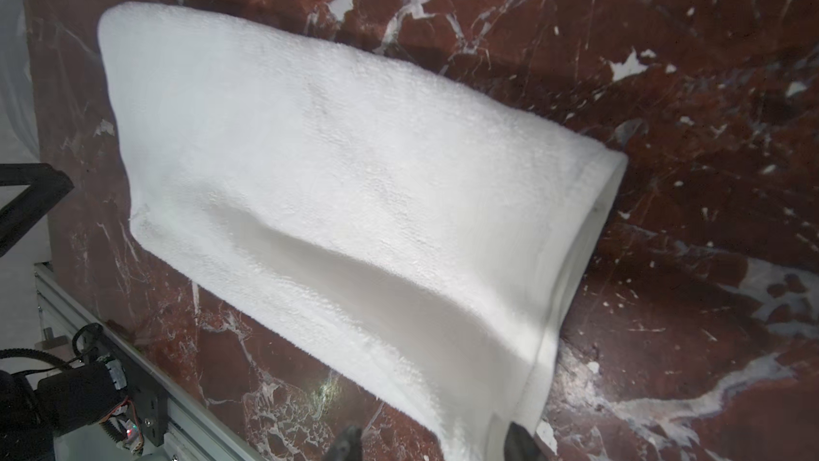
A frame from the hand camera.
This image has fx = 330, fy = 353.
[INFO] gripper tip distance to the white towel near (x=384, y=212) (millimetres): 108
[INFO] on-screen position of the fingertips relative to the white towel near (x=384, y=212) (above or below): below
